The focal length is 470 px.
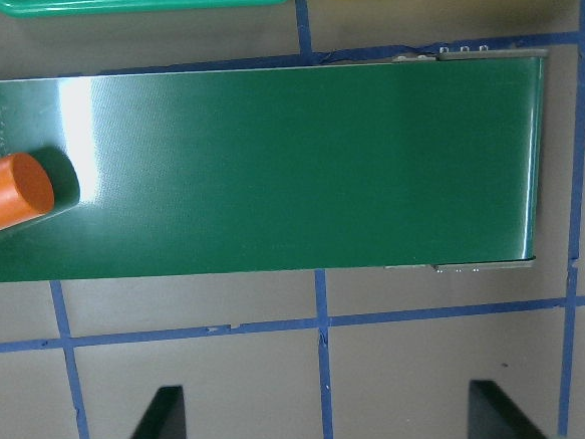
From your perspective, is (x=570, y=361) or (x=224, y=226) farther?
(x=570, y=361)

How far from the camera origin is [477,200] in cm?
35.3

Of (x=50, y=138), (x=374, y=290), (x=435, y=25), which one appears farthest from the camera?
(x=374, y=290)

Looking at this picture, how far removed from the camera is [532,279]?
1.448 ft

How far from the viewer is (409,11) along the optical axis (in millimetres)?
390

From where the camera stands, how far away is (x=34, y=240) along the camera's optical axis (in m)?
0.35

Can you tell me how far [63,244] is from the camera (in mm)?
354

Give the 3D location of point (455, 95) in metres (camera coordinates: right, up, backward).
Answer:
(0.117, 0.089, -0.338)

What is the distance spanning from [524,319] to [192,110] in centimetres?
36.2

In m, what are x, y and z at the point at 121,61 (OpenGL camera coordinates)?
(-0.143, 0.133, -0.393)

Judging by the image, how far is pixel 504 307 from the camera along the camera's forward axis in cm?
44.7

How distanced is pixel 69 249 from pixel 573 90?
0.44 m

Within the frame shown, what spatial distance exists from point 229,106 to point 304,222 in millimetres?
101

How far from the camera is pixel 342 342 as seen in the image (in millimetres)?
450

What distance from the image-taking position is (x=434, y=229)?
0.36m

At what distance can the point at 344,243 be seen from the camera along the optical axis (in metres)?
0.36

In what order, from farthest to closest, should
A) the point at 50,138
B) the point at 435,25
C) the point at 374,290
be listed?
the point at 374,290 > the point at 435,25 > the point at 50,138

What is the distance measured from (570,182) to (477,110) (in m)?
0.15

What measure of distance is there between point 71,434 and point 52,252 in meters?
0.22

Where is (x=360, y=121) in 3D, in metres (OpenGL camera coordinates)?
(0.050, 0.071, -0.340)

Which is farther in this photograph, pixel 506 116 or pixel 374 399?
pixel 374 399

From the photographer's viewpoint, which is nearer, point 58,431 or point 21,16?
point 21,16

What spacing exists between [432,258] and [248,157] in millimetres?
160
